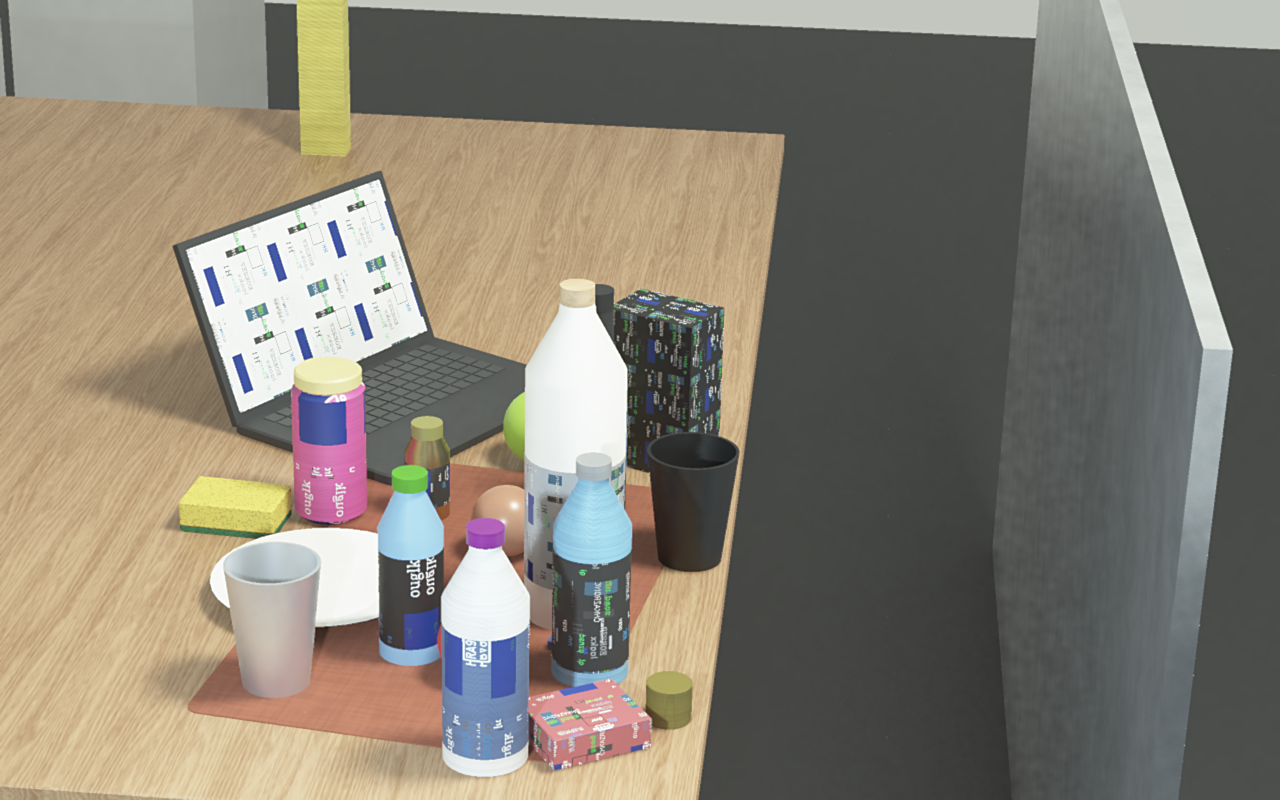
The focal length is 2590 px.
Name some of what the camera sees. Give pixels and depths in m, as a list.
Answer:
- cup (273, 614): 2.127 m
- bottle (432, 458): 2.461 m

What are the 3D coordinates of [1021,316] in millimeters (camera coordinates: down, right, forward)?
(-116, 528, 3585)

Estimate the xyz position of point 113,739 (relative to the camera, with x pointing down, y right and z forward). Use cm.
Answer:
(27.6, -42.7, 210.2)

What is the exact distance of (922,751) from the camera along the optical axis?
337.0 centimetres

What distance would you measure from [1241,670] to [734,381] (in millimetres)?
1125

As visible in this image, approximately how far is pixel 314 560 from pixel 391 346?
708 mm

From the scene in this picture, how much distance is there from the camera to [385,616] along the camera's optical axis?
2215 millimetres

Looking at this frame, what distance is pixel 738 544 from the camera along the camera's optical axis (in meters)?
3.922

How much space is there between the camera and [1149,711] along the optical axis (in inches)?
77.64

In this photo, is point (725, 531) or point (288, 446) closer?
point (725, 531)

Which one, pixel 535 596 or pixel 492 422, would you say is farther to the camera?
pixel 492 422

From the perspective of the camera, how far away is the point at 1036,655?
3.021m

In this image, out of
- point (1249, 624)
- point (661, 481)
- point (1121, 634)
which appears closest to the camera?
point (1121, 634)

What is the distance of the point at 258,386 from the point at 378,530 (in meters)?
0.540

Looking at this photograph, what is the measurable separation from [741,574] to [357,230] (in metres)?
1.185

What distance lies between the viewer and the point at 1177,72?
21.139ft

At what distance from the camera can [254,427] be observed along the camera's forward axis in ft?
8.711

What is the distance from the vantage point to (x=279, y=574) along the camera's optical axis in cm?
219.3
